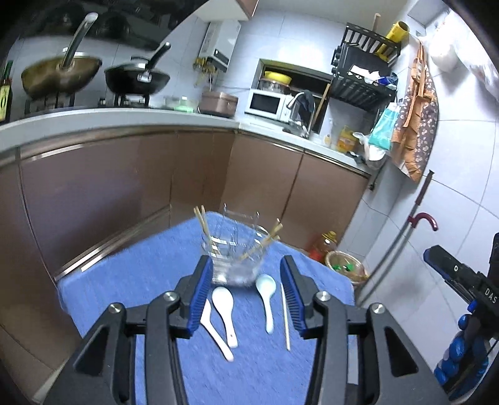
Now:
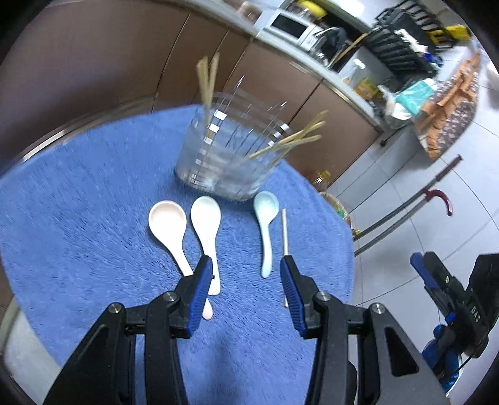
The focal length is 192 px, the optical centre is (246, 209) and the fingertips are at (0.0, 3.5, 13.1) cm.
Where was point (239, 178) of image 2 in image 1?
[241, 272]
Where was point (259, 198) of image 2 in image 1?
[259, 281]
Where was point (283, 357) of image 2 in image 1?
[290, 384]
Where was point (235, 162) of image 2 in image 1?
[235, 263]
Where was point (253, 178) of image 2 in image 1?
[250, 270]
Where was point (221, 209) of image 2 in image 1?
[233, 294]
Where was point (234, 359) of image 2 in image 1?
[250, 385]
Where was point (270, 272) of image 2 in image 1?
[273, 329]
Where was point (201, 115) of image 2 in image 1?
[205, 239]
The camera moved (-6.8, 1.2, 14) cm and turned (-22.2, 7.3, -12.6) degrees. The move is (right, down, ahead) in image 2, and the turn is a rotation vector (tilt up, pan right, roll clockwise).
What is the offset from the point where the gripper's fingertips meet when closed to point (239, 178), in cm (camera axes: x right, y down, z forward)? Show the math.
Match in image 1: (241, 272)
Lens distortion: too large to triangulate
Estimated depth ≈ 28.1 cm
Right of the camera = (x - centre x) × depth / focal length = (239 - 246) × 28.1 / 192 = -1.0 cm
Down from the camera = (y - centre y) × depth / focal length = (178 - 209) × 28.1 / 192 = -4.5 cm
Offset = (right, down, depth) - fingertips = (-1.0, -4.5, 28.1) - (0.0, 3.5, 13.1) = (-1.0, -8.0, 15.0) cm
Between the fingers? no
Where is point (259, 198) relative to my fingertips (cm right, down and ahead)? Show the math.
Match in image 1: (259, 281)
Lens distortion: small
Corrected for the turn = (259, 281) rotated by (22.2, -7.3, 12.6) degrees = (227, 202)
Parallax in x = 227 - 259 = -32 px
Pixels from centre = 227 - 246 = -19 px
Depth = (focal length × move right - pixels from centre × move ahead) / parallax = (192 × (-6.8) - (-19) × 14) / (-32) = (-1305.6 - (-266)) / (-32) = -1039.6 / (-32) = 32.5 cm
Right of the camera = (x - centre x) × depth / focal length = (259 - 246) × 32.5 / 192 = 2.2 cm
Down from the camera = (y - centre y) × depth / focal length = (198 - 209) × 32.5 / 192 = -1.9 cm
Offset = (right, down, depth) - fingertips = (2.2, -1.9, 32.5) - (0.0, 3.5, 13.1) = (2.2, -5.4, 19.4) cm
Between the fingers? no
